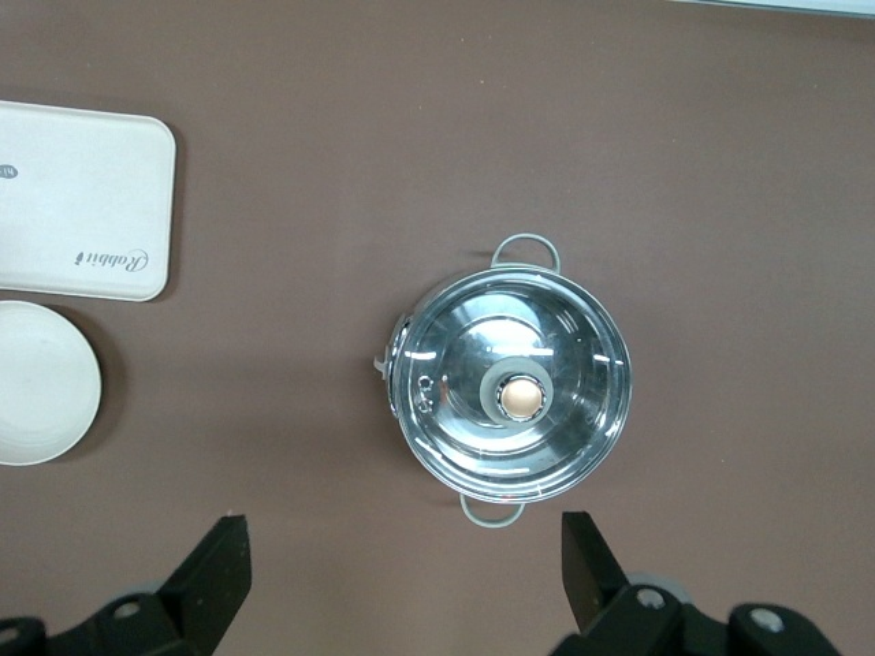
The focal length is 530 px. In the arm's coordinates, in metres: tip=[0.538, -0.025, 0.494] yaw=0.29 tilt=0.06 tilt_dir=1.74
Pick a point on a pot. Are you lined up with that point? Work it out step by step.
Pot: at (506, 369)
Spot straight below the gripper: (424, 364)
Gap right in the picture ≈ 0.079 m
Gap up in the picture ≈ 0.003 m
Picture right, in the arm's axes = (cos(yaw), sin(yaw)) = (cos(0.29), sin(0.29)) = (0.958, 0.286)
Picture up, in the arm's axes = (-sin(yaw), cos(yaw)) = (-0.286, 0.958)
Move = gap right · picture right + gap up · picture up = 0.079 · (0.958, 0.286) + 0.003 · (-0.286, 0.958) = (0.075, 0.025) m
Goal = tip + move = (0.538, -0.025) + (0.075, 0.025) = (0.613, 0.000) m
Distance to move = √(0.075² + 0.025²) = 0.079 m
Lined up (within 0.02 m)? 0.079 ≥ 0.02, so no
